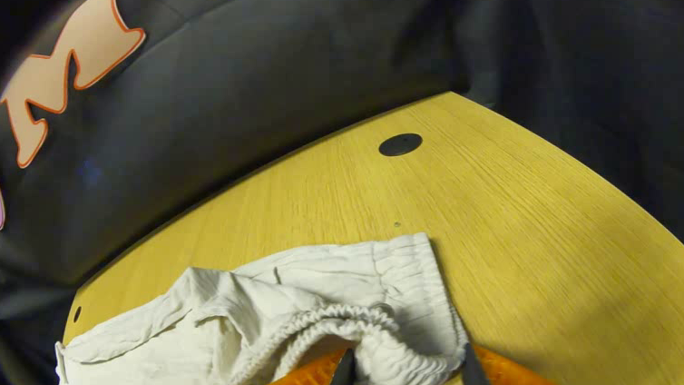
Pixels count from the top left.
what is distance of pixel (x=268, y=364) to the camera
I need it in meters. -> 0.123 meters, roughly.
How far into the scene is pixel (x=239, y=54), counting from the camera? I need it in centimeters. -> It's roughly 35.3 centimeters from the lens.
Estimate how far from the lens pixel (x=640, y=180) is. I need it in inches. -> Roughly 14.3 inches.
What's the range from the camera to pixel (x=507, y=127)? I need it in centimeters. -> 29.6 centimeters from the camera.
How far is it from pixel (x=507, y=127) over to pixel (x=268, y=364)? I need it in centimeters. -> Best guess: 34.6 centimeters.
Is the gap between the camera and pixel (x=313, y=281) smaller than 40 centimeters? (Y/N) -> Y.
